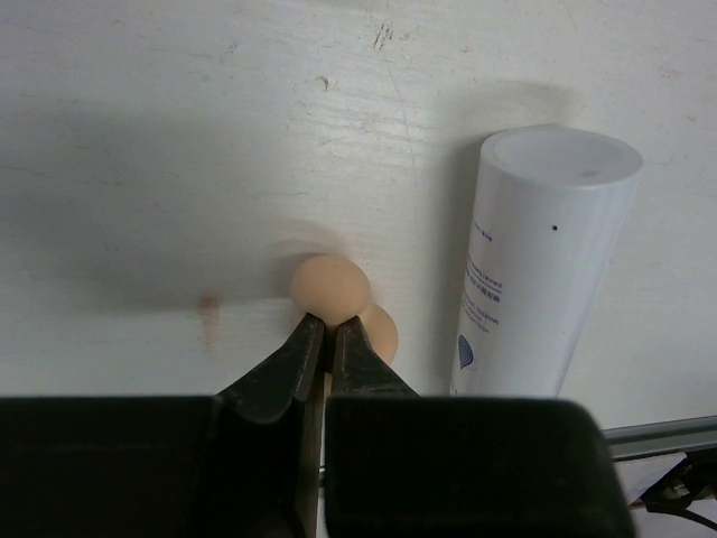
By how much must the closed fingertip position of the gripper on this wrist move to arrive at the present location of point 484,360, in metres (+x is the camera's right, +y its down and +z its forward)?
(0.054, 0.015, 0.009)

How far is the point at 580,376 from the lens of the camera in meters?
0.247

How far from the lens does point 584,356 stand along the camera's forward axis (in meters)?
0.236

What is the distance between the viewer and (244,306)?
0.161m

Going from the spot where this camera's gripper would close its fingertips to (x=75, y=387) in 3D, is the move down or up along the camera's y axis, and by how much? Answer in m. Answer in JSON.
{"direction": "down", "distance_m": 0.026}

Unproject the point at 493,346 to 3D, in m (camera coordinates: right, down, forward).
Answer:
(0.050, 0.026, 0.152)

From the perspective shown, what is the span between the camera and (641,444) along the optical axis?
12.30 inches

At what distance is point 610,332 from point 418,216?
5.61 inches

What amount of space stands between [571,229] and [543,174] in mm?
18

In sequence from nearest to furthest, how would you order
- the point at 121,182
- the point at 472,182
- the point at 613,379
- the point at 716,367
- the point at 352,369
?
the point at 352,369
the point at 121,182
the point at 472,182
the point at 613,379
the point at 716,367

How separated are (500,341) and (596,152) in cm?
6.6

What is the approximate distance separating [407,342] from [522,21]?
4.96 inches

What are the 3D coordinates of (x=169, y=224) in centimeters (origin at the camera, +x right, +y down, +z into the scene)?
(-5.6, -1.5, 13.5)

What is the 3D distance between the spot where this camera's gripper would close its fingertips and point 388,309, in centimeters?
3.6

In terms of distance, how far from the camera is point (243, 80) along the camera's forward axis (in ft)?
0.382

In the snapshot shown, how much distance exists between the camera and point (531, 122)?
5.71 inches

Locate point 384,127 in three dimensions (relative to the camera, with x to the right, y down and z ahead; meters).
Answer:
(0.011, -0.044, 0.134)

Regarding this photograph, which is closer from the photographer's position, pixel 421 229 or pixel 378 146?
pixel 378 146

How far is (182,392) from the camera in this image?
178 mm

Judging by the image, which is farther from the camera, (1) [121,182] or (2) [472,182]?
(2) [472,182]

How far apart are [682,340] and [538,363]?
6.16 inches

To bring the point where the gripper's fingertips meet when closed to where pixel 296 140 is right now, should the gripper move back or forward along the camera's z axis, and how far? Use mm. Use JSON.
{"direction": "back", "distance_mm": 20}

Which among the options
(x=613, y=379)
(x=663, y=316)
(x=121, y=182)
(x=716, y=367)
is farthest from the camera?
(x=716, y=367)

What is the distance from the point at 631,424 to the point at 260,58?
32.8cm

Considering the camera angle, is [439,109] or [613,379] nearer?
[439,109]

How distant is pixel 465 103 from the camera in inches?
5.34

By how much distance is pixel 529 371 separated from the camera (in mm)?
160
